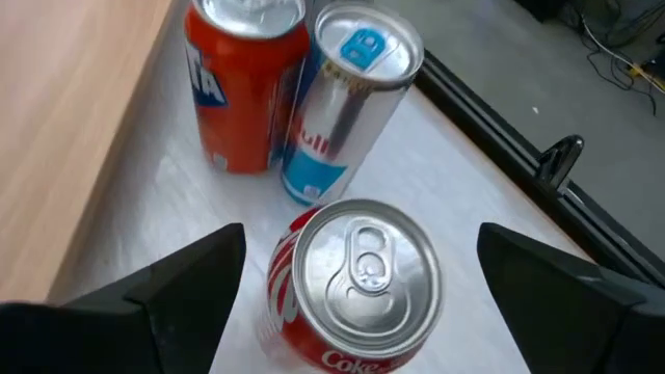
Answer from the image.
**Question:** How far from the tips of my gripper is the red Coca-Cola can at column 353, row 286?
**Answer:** The gap is 1.6 centimetres.

